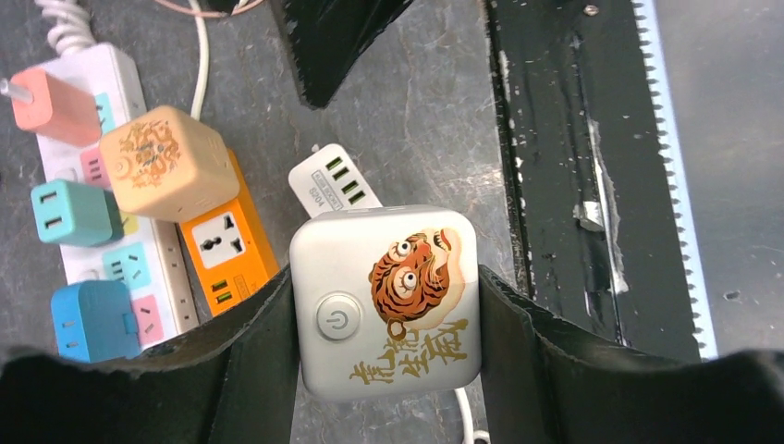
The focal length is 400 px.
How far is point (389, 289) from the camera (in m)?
0.118
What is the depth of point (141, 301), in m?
0.297
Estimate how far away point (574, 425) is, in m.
0.061
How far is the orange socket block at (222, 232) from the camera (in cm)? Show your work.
Physical size ~ 5.6 cm
Edges: (187, 246), (259, 218)
Size in the image = sqrt((259 - 187)**2 + (246 - 218)**2) = 77 px
Depth = focal length * physical size / size in the image = 400 * 5.6 / 77 = 29.1 cm
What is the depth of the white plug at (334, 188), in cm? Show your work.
Physical size ~ 4.8 cm
Edges: (305, 208), (359, 172)
Size in the image = sqrt((359 - 305)**2 + (208 - 172)**2) = 65 px
Depth = focal length * physical size / size in the image = 400 * 4.8 / 65 = 29.5 cm
